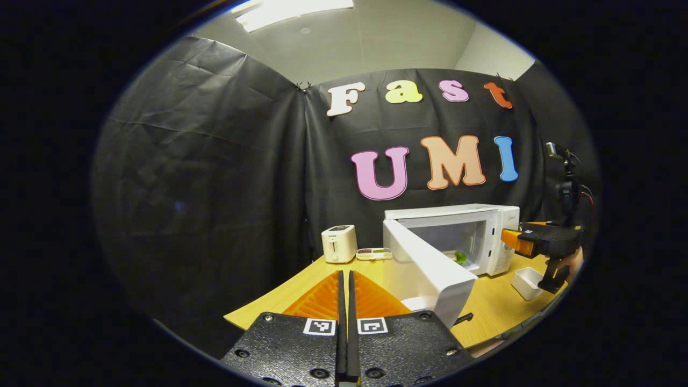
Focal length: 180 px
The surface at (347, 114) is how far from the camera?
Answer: 926 mm
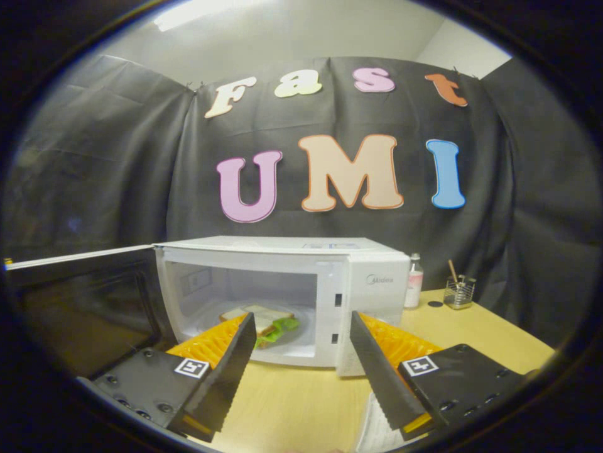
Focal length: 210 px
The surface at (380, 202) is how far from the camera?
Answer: 654 mm
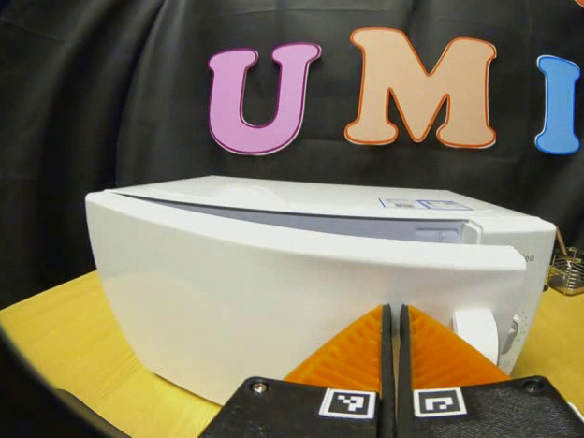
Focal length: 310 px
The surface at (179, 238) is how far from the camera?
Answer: 165 mm
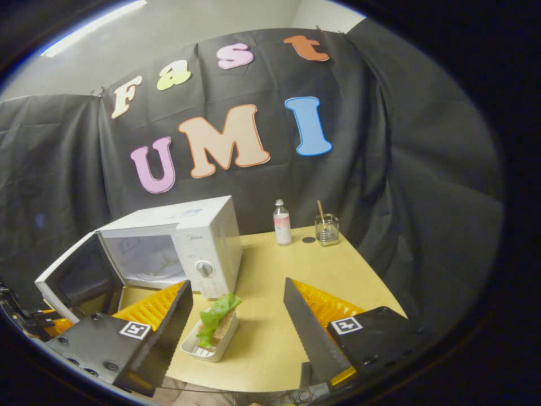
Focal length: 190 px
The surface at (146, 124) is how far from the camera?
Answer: 704 mm
